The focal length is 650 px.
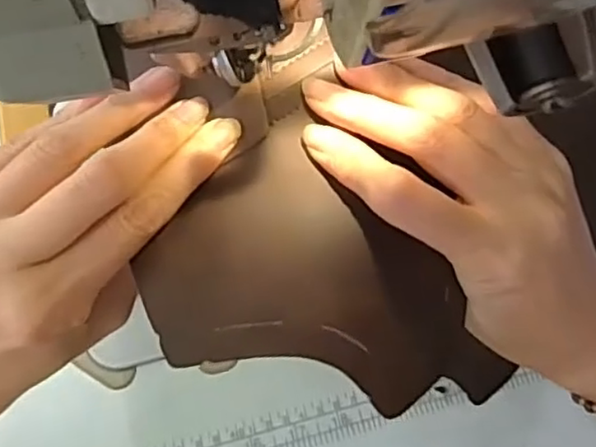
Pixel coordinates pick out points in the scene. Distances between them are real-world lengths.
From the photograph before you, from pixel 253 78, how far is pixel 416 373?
115 millimetres

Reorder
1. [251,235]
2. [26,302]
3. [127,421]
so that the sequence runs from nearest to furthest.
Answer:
[26,302] < [251,235] < [127,421]

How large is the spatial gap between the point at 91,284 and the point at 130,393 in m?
0.20

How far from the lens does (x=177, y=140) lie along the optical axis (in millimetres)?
214

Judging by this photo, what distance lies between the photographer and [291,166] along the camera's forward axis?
226 mm

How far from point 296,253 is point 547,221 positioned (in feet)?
0.27

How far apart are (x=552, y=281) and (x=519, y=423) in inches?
7.71

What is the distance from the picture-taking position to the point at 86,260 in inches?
7.86

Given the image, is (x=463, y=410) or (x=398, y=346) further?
(x=463, y=410)

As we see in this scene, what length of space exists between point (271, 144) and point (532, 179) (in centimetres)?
9.0

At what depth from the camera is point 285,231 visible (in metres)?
0.22

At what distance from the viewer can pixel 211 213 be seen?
0.718 feet

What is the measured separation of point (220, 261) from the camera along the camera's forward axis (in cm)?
21.2

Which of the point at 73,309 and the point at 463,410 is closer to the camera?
the point at 73,309

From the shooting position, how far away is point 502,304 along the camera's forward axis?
223mm

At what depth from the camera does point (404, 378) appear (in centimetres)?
20.7

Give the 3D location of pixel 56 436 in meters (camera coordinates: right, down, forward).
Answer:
(-0.132, 0.113, 0.376)

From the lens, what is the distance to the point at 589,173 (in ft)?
1.25

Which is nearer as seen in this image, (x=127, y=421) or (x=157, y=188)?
(x=157, y=188)

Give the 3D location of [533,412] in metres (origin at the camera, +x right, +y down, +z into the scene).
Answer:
(0.133, 0.104, 0.386)

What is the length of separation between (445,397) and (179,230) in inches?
9.26

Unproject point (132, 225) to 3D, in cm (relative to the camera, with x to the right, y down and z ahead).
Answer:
(-5.2, 0.0, 20.5)

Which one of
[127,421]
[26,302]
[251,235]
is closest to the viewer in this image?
[26,302]
